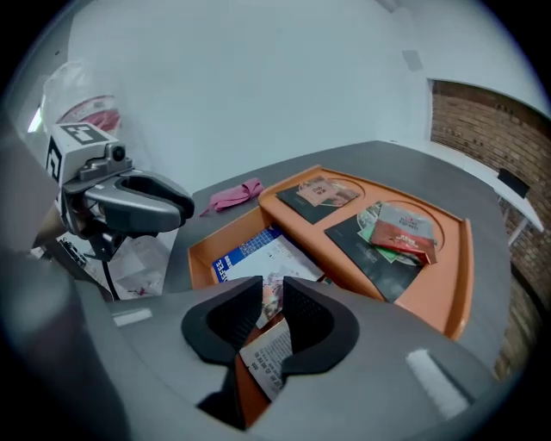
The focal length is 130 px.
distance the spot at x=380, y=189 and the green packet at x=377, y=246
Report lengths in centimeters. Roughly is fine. 10
